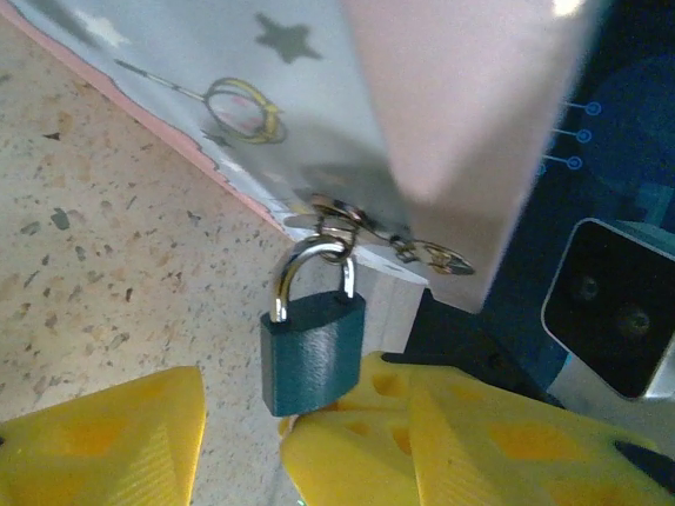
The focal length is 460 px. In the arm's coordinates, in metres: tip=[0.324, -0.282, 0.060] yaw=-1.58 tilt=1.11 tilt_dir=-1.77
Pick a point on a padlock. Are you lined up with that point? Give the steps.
Padlock: at (311, 334)
Going straight down, the gripper lands at: (265, 373)
Gap right in the image ≈ 0.009 m
Gap up in the image ≈ 0.006 m
Image right, in the arm's axes = (cos(yaw), sin(yaw)) = (cos(-1.58), sin(-1.58)) = (-0.009, -1.000)
Image up, in the arm's axes = (-sin(yaw), cos(yaw)) = (1.000, -0.009)
Move = gap right · image right + gap up · image up = 0.009 · (-0.009, -1.000) + 0.006 · (1.000, -0.009) = (0.006, -0.009) m
Goal = tip + move = (0.324, -0.282) + (0.006, -0.009) = (0.330, -0.291) m
Distance to move = √(0.006² + (-0.009)²) = 0.011 m
Lined up (within 0.02 m)? 0.011 < 0.02, so yes
